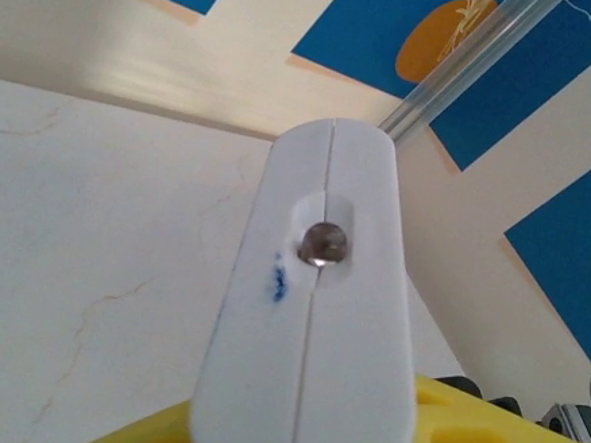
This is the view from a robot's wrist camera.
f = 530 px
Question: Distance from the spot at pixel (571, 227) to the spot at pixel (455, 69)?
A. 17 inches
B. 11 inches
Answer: B.

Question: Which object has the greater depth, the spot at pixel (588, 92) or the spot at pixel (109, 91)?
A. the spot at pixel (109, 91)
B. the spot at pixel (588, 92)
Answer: B.

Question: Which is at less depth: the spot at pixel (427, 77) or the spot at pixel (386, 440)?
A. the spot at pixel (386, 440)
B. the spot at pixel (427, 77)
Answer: A.

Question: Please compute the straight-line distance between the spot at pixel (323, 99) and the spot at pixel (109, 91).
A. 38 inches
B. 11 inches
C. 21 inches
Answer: B.

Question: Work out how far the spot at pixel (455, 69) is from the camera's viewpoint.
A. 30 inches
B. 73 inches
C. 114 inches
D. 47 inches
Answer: A.

